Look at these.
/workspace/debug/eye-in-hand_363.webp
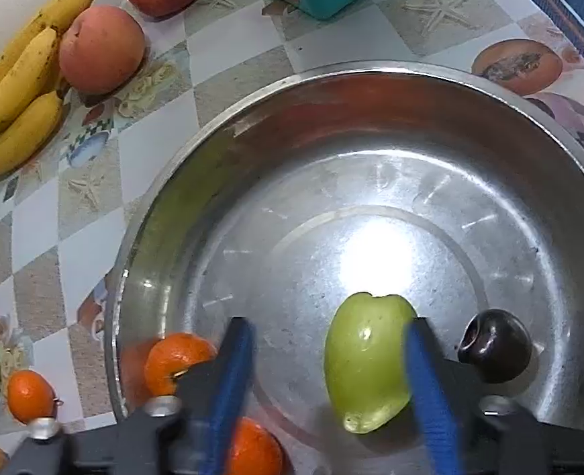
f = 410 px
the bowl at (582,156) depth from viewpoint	12.8 cm.
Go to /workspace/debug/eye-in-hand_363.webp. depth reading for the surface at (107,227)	25.2 cm.
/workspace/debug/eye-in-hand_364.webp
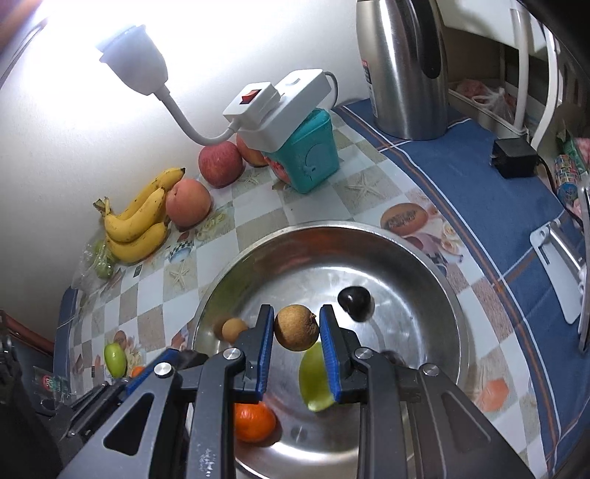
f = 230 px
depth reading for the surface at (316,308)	20.0 cm.
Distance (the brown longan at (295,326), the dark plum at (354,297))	7.5 cm.
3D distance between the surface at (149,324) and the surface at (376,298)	29.4 cm.
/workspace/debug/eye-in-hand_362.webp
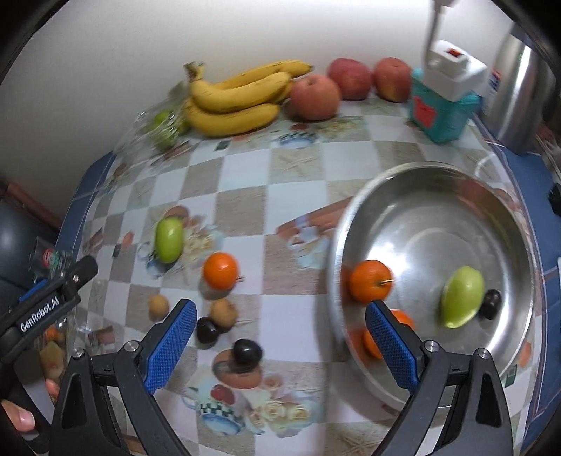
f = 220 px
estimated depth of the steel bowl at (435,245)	17.3 cm.
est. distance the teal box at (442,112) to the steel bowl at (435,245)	16.6 cm.
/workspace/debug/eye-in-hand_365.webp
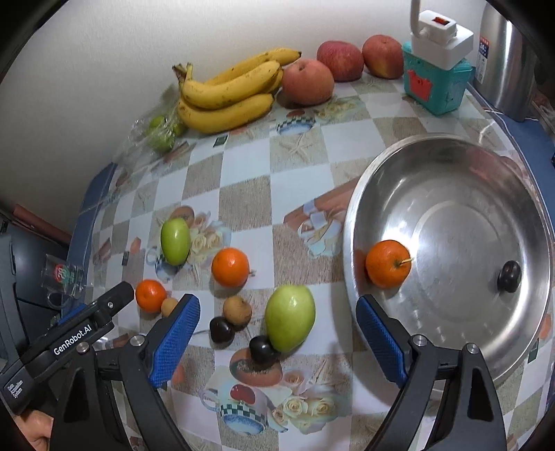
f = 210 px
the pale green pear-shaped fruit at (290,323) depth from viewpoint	14.3 cm.
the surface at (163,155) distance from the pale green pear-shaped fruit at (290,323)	38.0 cm.
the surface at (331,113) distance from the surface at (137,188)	35.8 cm.
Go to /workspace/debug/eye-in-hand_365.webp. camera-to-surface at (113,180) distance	41.9 cm.
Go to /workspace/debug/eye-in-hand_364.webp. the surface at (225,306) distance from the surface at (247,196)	16.8 cm.
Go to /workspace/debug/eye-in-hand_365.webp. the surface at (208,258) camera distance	22.8 cm.
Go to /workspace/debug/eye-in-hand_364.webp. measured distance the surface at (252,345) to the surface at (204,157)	32.2 cm.
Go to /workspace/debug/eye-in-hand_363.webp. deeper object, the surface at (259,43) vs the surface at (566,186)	The surface at (259,43).
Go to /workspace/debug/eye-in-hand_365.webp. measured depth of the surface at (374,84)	23.7 cm.
